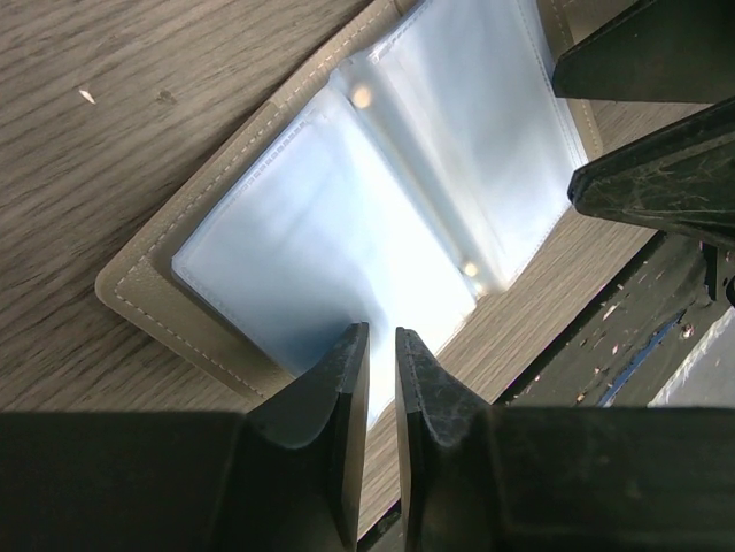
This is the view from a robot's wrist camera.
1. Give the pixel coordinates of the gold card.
There isn't a gold card in this view.
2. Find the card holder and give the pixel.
[280, 240]
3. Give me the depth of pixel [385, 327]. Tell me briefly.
Around 15.5 centimetres.
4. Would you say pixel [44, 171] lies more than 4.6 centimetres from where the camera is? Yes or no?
Yes
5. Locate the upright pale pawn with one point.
The camera can't see the upright pale pawn from here.
